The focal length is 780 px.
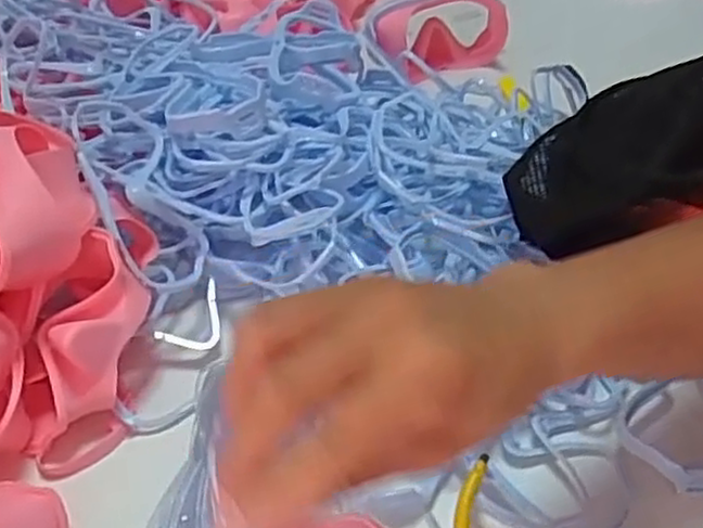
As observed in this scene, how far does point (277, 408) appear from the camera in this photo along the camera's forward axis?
242 mm

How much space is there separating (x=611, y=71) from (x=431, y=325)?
0.816 metres

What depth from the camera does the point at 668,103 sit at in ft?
1.590

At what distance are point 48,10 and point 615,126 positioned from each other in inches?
21.22

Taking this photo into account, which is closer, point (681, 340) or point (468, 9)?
point (681, 340)

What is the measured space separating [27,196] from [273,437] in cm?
30.0

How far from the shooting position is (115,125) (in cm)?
59.1

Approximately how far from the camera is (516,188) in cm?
50.8

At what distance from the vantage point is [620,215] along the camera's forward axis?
0.462 metres

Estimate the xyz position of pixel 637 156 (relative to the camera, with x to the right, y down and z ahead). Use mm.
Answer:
(176, -66, 471)

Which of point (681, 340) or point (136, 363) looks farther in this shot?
point (136, 363)

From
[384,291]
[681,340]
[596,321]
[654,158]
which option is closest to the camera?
[384,291]

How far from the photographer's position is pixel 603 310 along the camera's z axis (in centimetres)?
31.1

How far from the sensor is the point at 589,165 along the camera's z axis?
1.582 feet

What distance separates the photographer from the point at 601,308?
1.018 feet

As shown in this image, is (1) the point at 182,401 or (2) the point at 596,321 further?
(1) the point at 182,401

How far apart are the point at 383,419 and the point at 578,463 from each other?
0.914 ft

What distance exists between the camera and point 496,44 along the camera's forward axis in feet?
2.635

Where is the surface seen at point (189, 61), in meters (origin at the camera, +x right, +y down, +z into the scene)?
(-0.136, -0.171, 0.651)

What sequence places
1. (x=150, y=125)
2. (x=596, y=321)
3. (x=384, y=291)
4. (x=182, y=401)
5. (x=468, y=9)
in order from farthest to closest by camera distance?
(x=468, y=9) → (x=150, y=125) → (x=182, y=401) → (x=596, y=321) → (x=384, y=291)

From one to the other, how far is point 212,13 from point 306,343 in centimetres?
59.7

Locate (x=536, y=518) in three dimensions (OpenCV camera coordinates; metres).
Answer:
(0.103, 0.141, 0.435)

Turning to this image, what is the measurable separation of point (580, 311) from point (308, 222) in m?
0.272
